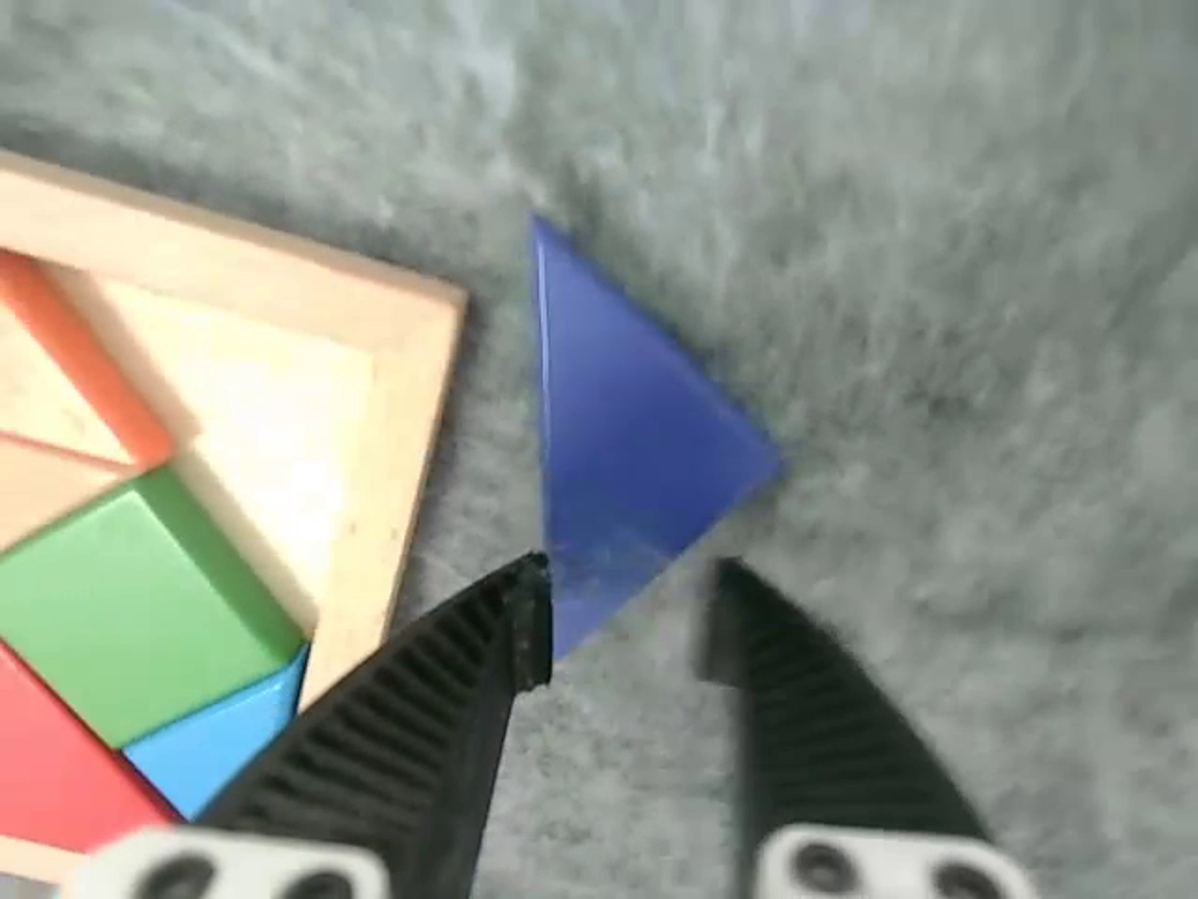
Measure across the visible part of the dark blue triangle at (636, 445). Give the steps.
Real size ~ 3.4 cm
Edge pixels: (541, 446), (775, 444)
Size in the image = sqrt((775 - 541)**2 + (446 - 444)**2) = 234 px
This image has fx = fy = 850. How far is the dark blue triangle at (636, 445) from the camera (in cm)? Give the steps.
Distance = focal length * real size / size in the image = 850 * 3.4 / 234 = 12.4 cm
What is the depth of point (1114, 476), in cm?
13.7
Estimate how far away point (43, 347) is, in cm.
11.8
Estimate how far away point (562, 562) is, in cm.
13.1
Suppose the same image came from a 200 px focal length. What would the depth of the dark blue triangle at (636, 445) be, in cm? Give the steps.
Distance = focal length * real size / size in the image = 200 * 3.4 / 234 = 2.9 cm
